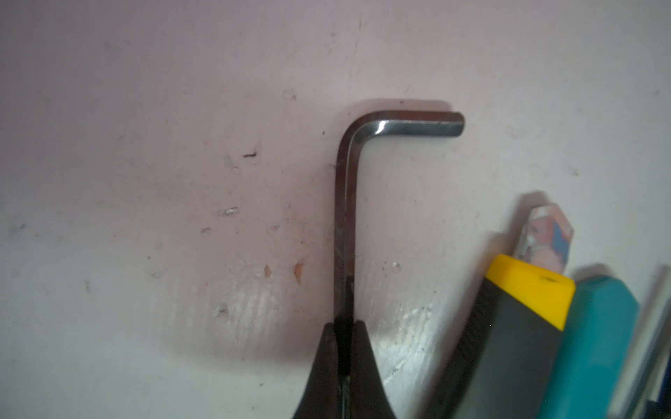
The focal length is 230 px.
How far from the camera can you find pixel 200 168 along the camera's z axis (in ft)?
0.293

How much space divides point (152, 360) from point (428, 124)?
14.1 cm

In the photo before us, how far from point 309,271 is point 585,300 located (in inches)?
4.38

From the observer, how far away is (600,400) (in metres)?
0.094

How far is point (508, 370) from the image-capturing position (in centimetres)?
8.7

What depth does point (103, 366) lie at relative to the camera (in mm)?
98

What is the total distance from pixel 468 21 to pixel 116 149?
0.451 ft

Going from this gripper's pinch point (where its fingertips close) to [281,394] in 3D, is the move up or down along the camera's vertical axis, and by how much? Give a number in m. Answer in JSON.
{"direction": "down", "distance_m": 0.026}

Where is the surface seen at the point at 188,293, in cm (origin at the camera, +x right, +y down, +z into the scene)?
(-6.1, 3.3, 9.5)

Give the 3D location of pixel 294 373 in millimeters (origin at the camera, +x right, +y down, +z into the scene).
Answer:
(-19, 67, 100)

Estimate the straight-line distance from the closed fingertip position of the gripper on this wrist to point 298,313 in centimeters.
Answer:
1.9

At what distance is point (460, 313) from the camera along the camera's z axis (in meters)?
0.099

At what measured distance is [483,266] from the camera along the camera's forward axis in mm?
97

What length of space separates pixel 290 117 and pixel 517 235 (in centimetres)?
10.1

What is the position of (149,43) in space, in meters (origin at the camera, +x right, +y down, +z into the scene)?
(-0.068, -0.054, 0.084)

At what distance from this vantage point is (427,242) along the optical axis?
0.311 ft

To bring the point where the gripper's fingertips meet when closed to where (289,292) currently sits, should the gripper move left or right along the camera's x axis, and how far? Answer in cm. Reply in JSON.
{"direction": "left", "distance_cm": 1.9}

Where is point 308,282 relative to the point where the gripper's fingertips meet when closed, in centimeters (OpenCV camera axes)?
(-1.1, -2.1, 0.2)

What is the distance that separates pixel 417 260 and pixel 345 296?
1.27 inches

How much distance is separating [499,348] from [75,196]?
0.169 metres

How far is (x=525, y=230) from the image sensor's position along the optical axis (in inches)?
3.53

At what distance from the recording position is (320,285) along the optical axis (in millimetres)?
96
